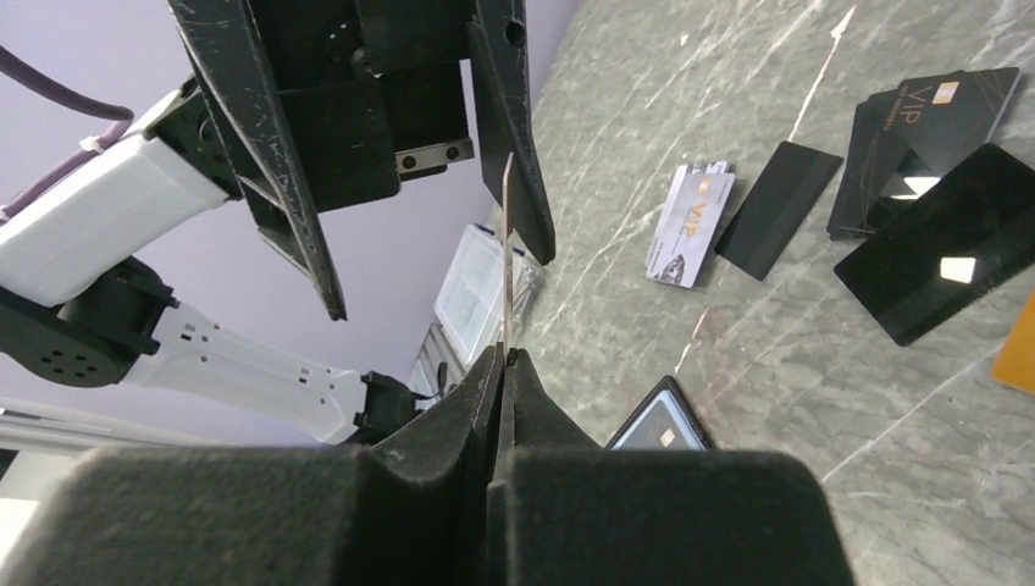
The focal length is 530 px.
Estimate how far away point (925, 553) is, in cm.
21.7
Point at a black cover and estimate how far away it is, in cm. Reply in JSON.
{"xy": [800, 170], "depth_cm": 33.2}
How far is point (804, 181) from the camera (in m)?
0.326
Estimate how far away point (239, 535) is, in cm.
3.0
